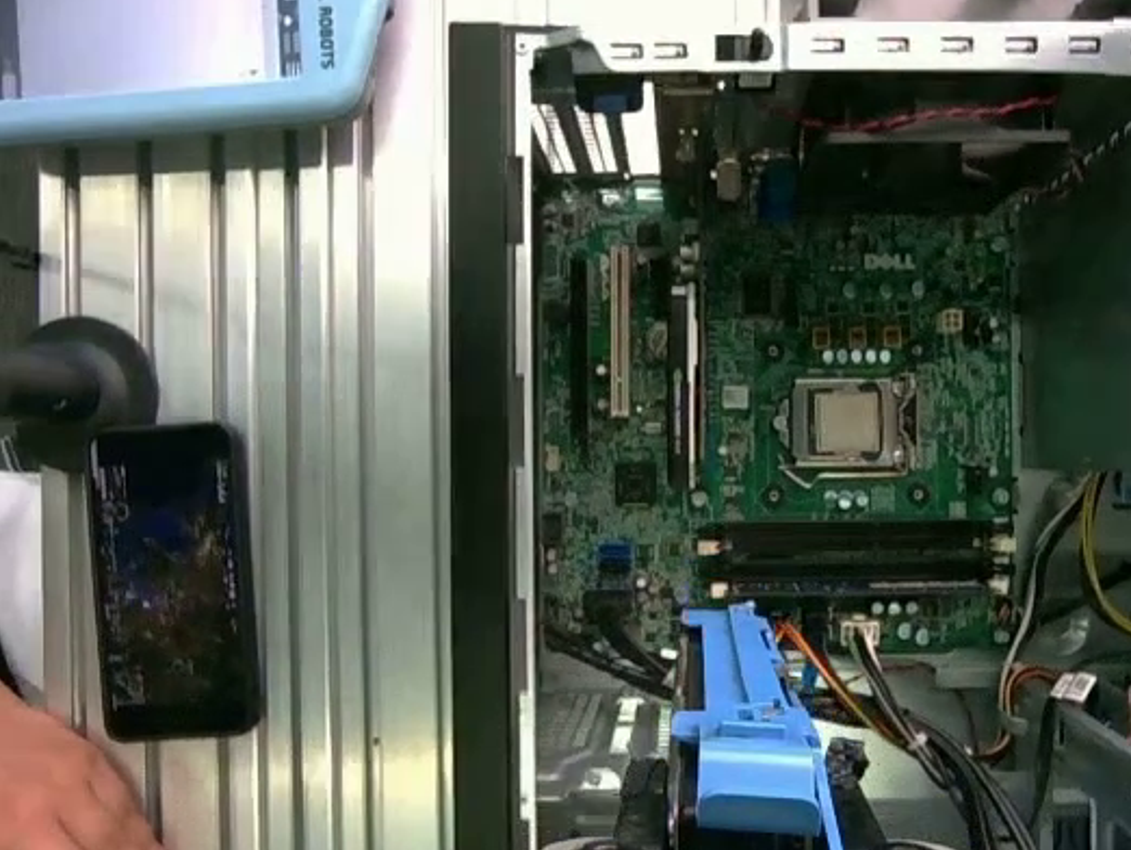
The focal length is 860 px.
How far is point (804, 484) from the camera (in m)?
0.44
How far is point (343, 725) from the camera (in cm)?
46.1
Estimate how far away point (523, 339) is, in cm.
29.3
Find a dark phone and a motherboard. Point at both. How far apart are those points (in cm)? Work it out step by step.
Dark phone: at (165, 484), depth ≈ 44.7 cm
Motherboard: at (778, 397), depth ≈ 44.4 cm
Gap across the image ≈ 32.5 cm
Depth gap = 44.7 - 44.4 = 0.3 cm
Straight-line distance = sqrt(gap across the image^2 + depth gap^2) = sqrt(32.5^2 + 0.3^2) = 32.5 cm
